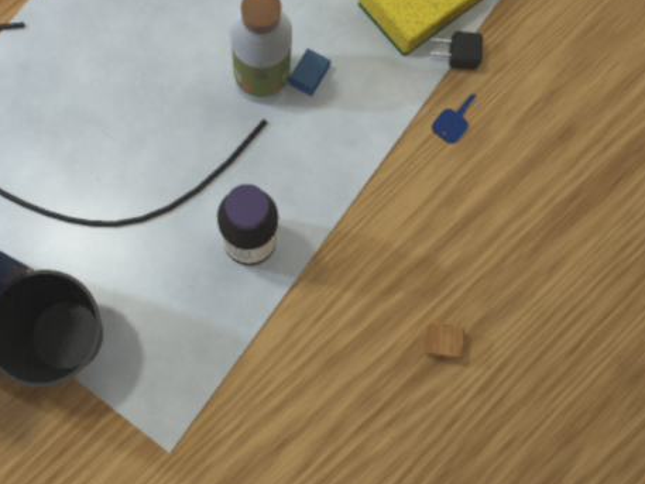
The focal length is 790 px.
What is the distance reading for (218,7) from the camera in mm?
708

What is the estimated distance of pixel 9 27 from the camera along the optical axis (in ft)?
2.25

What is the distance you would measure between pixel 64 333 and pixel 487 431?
35.1 cm

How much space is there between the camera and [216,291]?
0.66 m

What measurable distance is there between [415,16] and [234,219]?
26.5 centimetres

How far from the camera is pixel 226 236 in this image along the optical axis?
57.9cm

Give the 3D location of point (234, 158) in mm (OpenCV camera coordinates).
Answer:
(-76, -72, 678)

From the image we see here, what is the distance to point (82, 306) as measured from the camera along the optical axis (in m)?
0.64

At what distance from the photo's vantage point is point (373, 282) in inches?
26.49

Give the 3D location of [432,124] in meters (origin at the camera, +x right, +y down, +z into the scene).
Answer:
(0.095, -0.103, 0.701)

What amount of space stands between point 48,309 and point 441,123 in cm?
37.1

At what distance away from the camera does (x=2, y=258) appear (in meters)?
0.57

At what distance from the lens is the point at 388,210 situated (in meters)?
0.69
